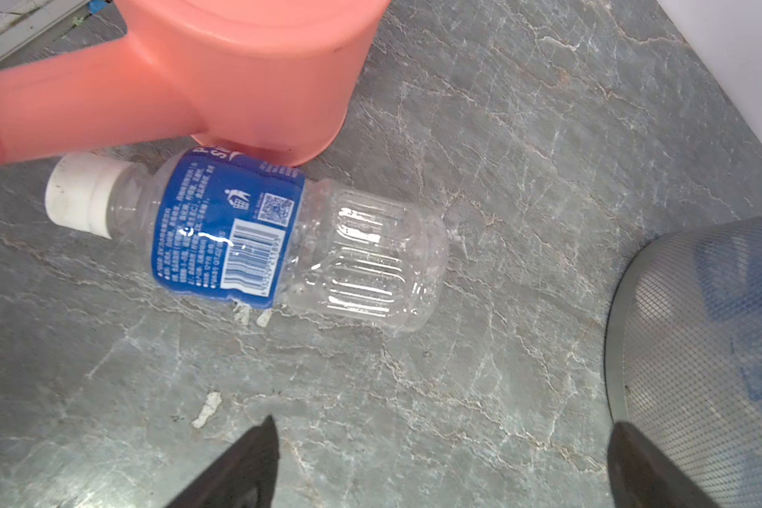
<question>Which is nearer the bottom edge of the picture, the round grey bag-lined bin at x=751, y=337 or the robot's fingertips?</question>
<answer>the robot's fingertips</answer>
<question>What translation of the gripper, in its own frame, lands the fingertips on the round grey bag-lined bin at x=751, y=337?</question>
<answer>172 mm to the right / 51 mm down / 96 mm forward</answer>
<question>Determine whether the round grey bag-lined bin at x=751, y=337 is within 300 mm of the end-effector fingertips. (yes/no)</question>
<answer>yes</answer>
